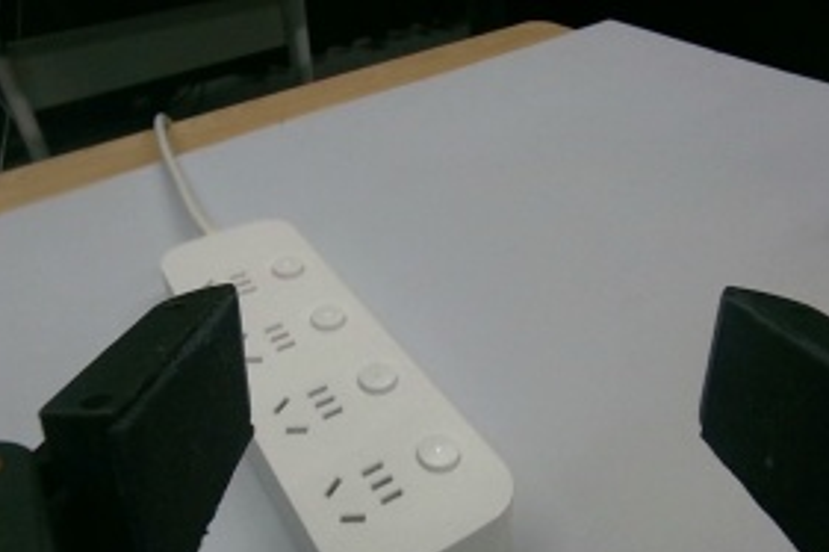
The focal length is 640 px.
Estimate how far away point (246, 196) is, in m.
0.406
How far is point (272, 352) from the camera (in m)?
0.255
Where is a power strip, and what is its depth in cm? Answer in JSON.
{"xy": [384, 476], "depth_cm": 21.2}
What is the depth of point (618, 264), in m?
0.353
